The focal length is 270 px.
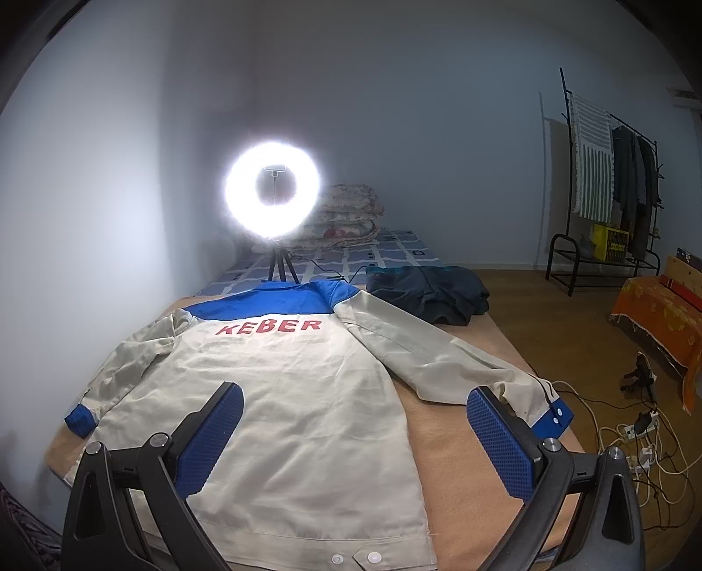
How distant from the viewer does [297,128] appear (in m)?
1.524

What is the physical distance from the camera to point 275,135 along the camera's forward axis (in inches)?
60.39

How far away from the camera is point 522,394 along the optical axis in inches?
13.55

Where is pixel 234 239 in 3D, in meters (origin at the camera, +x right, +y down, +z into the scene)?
(-0.606, -0.323, 1.309)

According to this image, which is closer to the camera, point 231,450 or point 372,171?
point 231,450

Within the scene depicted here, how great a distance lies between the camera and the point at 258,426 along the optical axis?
1.239 ft

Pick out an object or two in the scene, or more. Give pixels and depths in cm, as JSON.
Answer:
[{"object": "bed", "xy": [460, 460], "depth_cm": 31.2}]

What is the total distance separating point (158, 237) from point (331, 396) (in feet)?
2.576

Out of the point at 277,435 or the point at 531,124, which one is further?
the point at 531,124

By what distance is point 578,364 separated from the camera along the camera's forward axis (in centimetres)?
90.2

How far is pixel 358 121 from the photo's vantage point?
1.524m

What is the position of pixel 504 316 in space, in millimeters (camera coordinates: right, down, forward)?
(857, 87, 1331)

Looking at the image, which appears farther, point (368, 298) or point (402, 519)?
point (368, 298)

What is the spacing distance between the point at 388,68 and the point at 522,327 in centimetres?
186.2

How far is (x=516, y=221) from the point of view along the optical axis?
6.028 ft

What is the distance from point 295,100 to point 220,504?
79.10 inches

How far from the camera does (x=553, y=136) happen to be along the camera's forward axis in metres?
1.489

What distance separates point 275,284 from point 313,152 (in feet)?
3.879
